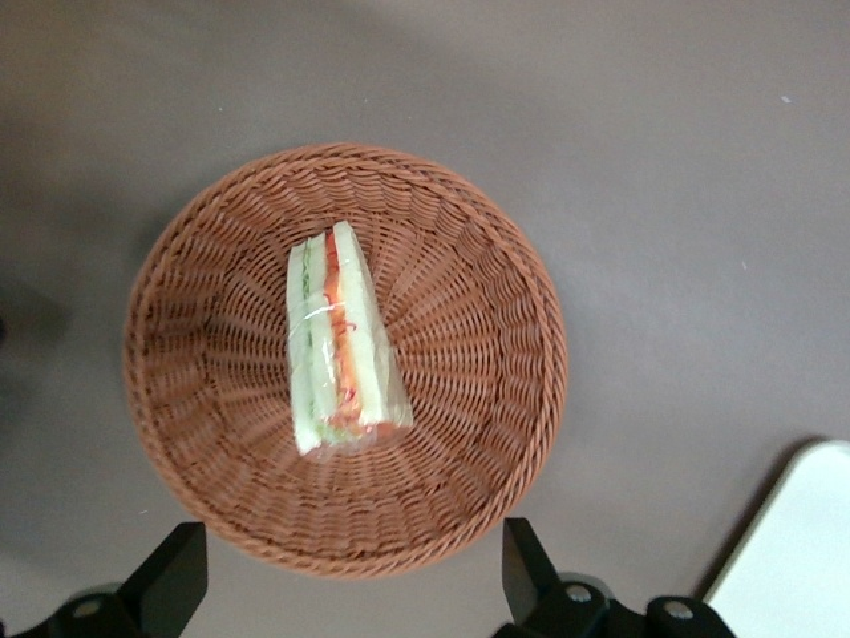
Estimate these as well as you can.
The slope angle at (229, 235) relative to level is 66 degrees.
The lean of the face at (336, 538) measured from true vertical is 35 degrees.
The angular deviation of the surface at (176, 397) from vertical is 31 degrees.
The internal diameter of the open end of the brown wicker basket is 27.4 centimetres.
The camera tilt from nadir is 8 degrees.
